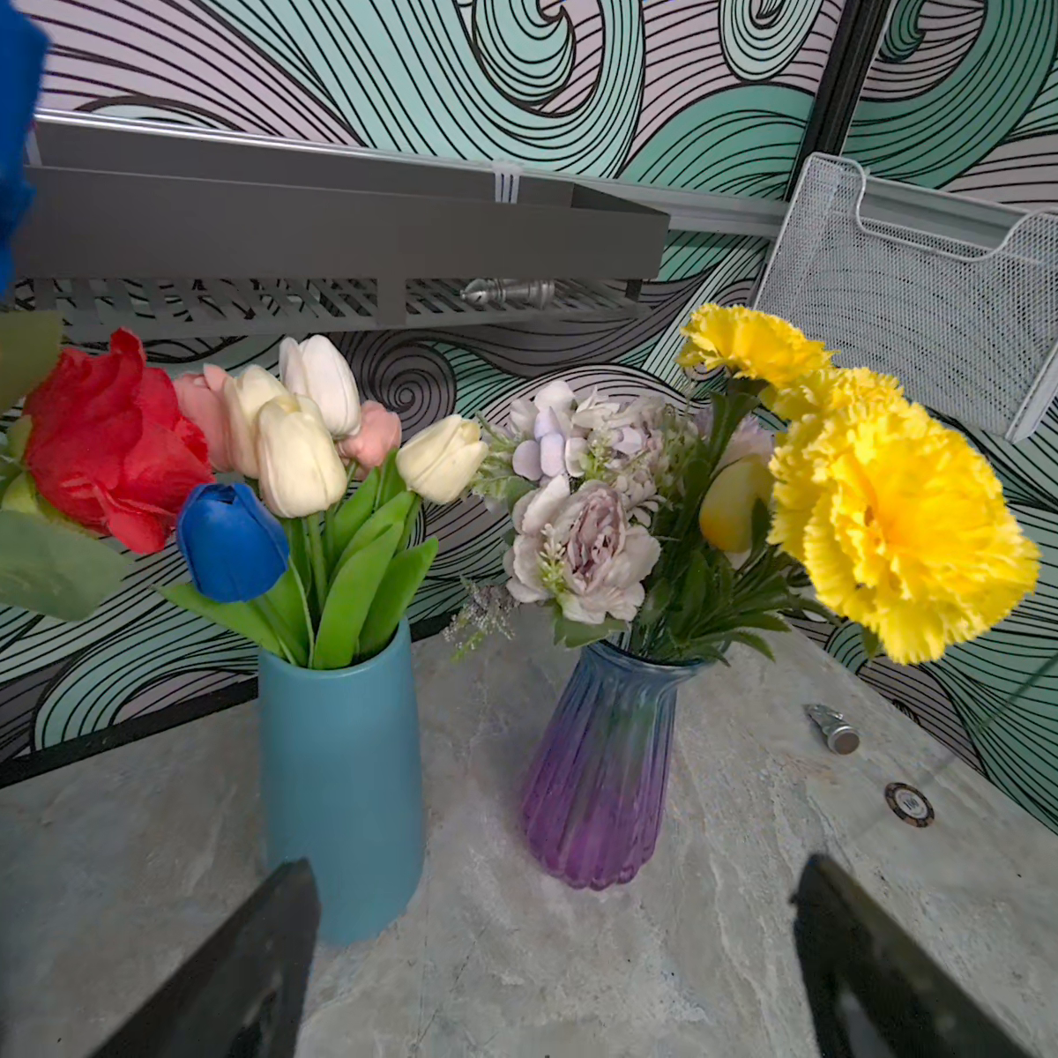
Scanning sideways across the image, starting from which edge, left or right, would the yellow bloom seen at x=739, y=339 turn up later?
=> left
If someone named the wrong side of the blue vase seen at x=339, y=718 for the yellow bloom from the camera's view, which side would a correction say: right or left?
=> right
If the image were wrongly displayed as its mirror image, which way would one look from the blue vase seen at x=339, y=718 to find the purple vase seen at x=592, y=809, left or right?
=> left
If pixels are streamed from the bottom row upward, does the yellow bloom arrive after the purple vase seen at x=592, y=809?
=> yes
